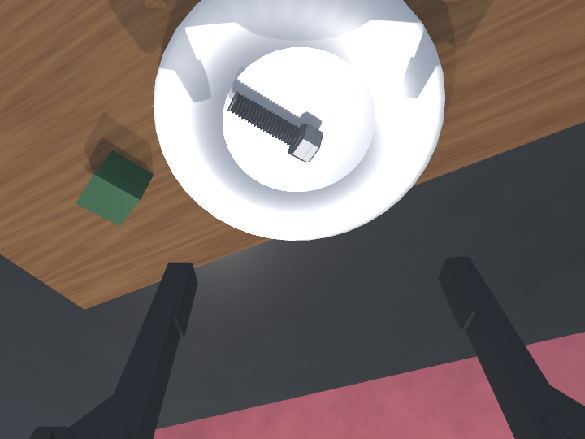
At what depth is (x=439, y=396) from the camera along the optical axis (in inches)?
20.56

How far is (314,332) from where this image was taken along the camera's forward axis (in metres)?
0.346

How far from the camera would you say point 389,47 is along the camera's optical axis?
164 millimetres

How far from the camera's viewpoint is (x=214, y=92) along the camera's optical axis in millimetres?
180

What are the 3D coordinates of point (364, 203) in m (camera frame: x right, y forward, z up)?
(0.048, 0.225, 0.011)

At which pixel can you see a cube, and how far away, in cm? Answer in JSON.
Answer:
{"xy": [114, 189], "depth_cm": 19.4}

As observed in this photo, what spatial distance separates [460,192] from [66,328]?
0.374 m

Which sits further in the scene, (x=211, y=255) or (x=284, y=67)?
(x=211, y=255)

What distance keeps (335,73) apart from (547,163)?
157 mm

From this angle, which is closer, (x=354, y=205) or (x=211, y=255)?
(x=354, y=205)

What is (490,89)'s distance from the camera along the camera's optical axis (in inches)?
7.49

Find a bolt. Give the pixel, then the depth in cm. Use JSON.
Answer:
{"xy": [279, 128], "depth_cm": 18.3}

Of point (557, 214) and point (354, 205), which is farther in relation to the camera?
point (557, 214)

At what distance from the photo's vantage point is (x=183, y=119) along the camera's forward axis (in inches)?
7.25

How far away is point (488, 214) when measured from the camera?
25.0 centimetres

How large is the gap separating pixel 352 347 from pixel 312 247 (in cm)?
16.2

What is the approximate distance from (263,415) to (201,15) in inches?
25.78

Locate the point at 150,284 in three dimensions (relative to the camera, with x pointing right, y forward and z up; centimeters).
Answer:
(-12.3, 29.2, -5.7)

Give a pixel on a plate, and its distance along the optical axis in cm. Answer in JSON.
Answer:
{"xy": [301, 78], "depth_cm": 18.0}

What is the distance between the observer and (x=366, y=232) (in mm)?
258
